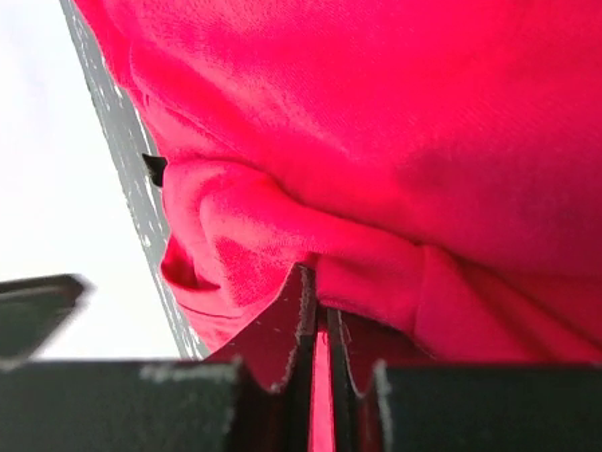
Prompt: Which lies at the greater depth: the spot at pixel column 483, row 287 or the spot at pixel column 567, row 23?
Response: the spot at pixel column 483, row 287

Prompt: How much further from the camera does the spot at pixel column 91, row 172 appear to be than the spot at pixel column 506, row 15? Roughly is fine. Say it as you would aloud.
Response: forty-two centimetres

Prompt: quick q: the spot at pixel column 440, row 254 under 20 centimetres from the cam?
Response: yes

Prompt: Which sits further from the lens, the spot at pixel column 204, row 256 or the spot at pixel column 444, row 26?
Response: the spot at pixel column 204, row 256

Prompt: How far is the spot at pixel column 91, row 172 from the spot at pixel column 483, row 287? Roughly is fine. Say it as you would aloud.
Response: forty-six centimetres

